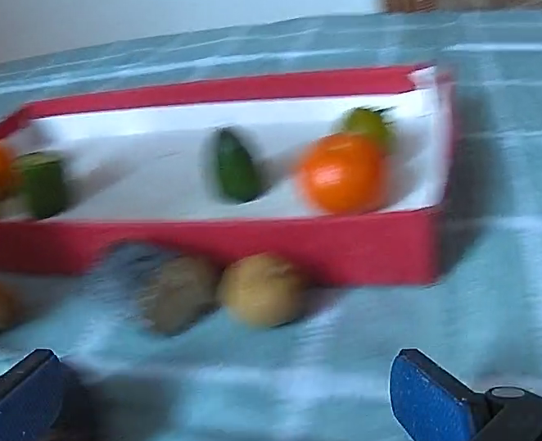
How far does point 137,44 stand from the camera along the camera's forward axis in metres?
0.75

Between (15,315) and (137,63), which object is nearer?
(15,315)

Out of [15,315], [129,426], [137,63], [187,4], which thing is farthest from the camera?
[187,4]

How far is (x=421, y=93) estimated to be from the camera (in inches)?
15.00

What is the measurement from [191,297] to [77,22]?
0.88 metres

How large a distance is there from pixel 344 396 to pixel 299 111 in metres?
0.25

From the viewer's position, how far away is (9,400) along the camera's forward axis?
0.323ft

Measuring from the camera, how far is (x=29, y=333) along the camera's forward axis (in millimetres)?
249

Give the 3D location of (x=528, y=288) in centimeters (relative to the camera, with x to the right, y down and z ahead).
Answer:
(10.2, 2.7, 22.8)

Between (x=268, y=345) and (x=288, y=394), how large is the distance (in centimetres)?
2.7

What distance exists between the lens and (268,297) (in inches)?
8.71

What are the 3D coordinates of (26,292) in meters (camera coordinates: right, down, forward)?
(-0.116, 0.035, 0.276)

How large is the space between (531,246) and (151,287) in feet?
0.53

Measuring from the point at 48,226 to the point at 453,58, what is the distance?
1.247 feet

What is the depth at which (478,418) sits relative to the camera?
94 millimetres

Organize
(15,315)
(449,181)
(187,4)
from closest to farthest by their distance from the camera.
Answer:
1. (15,315)
2. (449,181)
3. (187,4)

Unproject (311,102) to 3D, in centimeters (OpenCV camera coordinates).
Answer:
(2.7, -7.8, 40.1)

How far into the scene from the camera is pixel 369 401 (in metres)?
0.19

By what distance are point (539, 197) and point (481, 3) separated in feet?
2.35

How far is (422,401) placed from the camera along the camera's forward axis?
11.4 cm

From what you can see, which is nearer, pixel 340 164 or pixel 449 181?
pixel 340 164

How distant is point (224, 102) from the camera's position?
0.42 metres

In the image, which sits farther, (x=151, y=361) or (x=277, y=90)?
(x=277, y=90)
